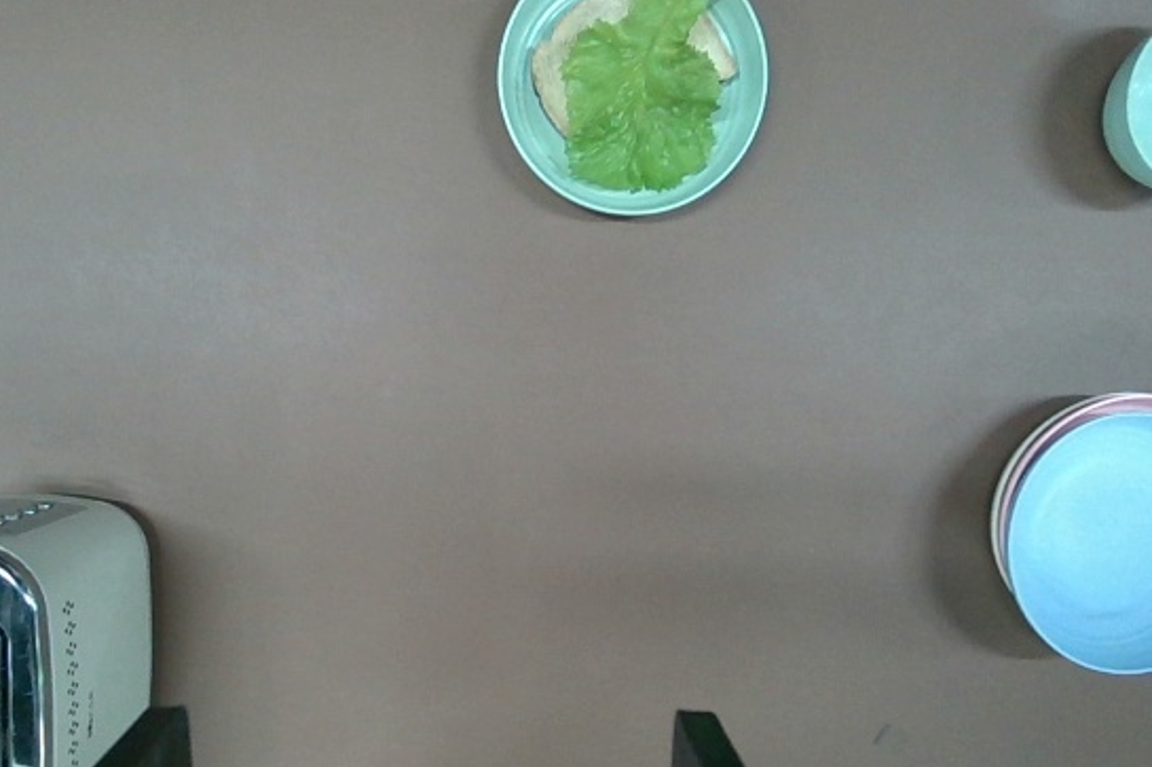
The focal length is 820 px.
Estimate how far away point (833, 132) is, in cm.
62.9
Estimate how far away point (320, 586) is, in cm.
65.3
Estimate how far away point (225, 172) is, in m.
0.62
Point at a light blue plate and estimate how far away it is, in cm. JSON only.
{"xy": [1079, 537], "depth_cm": 64.3}
